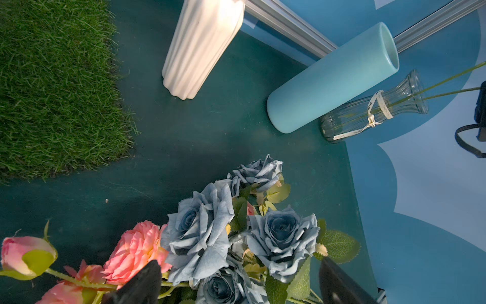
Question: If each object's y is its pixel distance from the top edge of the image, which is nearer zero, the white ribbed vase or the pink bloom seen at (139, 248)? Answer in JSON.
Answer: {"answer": "the white ribbed vase"}

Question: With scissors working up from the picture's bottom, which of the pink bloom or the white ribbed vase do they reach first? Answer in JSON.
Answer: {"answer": "the pink bloom"}

